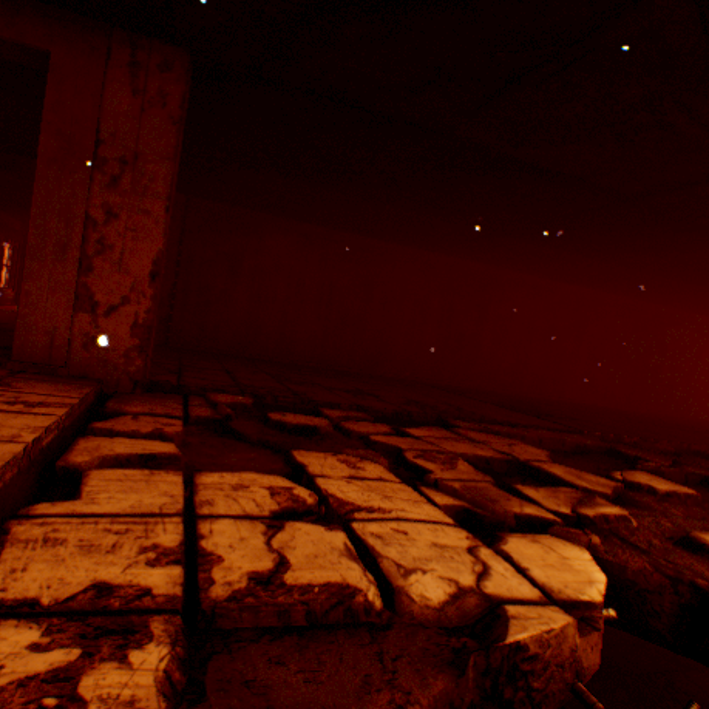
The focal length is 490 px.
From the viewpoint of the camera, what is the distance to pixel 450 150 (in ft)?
16.5

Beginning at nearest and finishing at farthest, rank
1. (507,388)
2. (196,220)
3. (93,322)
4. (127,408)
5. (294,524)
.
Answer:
(294,524)
(127,408)
(93,322)
(196,220)
(507,388)

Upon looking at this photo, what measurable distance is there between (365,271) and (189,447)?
734 cm

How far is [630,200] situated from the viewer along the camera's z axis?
18.7 feet

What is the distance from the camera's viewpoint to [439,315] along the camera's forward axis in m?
10.4

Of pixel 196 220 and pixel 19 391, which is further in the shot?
pixel 196 220

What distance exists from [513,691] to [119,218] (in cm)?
390

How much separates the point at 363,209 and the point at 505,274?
14.7ft

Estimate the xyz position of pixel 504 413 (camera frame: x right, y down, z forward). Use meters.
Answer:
(1.92, 0.76, 6.42)

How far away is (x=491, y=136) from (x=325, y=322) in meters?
5.47

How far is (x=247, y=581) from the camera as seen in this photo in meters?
1.34

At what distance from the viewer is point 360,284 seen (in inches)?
385

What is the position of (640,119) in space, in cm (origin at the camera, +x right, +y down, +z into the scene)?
(222, -182, 394)

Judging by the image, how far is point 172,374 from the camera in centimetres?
486

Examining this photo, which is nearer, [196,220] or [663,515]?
[663,515]

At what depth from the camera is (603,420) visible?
7747 mm

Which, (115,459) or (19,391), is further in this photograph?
(19,391)

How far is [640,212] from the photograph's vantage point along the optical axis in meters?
5.96

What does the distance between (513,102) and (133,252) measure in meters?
3.24

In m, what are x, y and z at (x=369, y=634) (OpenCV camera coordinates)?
(0.04, 0.75, 1.31)

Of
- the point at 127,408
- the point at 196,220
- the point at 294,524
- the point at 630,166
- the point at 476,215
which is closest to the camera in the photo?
the point at 294,524

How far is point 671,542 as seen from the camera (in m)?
2.45

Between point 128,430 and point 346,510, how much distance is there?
1.49 meters
